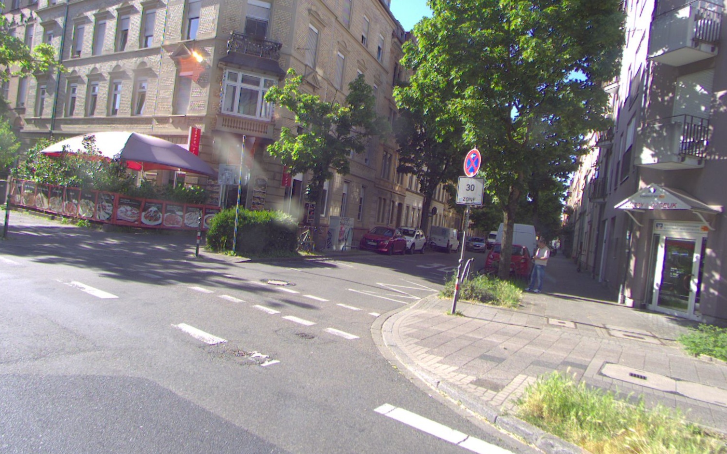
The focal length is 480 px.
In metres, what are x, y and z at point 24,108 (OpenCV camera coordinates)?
(-23.46, -7.90, 31.80)

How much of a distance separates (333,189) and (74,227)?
51.8 ft

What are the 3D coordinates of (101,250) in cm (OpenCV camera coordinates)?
(-653, 56, 1158)

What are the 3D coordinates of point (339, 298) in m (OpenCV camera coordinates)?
(-0.49, 1.35, 9.42)

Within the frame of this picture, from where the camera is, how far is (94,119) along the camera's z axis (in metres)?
27.0

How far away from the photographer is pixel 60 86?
29352 millimetres

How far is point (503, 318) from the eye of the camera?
9.39m

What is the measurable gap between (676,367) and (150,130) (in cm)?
2415

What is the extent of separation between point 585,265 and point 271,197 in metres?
23.7

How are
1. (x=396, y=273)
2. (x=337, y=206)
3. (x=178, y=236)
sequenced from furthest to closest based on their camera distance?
(x=337, y=206), (x=178, y=236), (x=396, y=273)

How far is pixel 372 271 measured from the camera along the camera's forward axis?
1570cm

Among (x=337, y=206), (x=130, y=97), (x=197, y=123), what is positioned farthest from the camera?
(x=337, y=206)

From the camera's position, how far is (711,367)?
23.3 feet

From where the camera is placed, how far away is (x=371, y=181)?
3471cm

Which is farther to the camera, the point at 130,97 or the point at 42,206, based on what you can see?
the point at 130,97

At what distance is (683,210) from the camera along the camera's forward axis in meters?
12.8

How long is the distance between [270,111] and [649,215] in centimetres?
1561

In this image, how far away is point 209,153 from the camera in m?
21.9

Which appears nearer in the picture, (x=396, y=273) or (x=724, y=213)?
(x=724, y=213)

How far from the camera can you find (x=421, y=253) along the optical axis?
31.6 meters

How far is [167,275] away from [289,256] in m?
6.65

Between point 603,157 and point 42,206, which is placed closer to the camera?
point 42,206

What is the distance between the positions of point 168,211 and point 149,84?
1056cm
